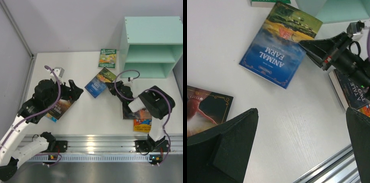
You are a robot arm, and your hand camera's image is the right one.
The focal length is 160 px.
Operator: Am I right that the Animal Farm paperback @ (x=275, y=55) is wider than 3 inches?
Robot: yes
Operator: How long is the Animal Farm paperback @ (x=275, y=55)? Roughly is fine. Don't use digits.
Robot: eight inches
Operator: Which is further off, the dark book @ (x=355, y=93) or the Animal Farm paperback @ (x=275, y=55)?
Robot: the dark book
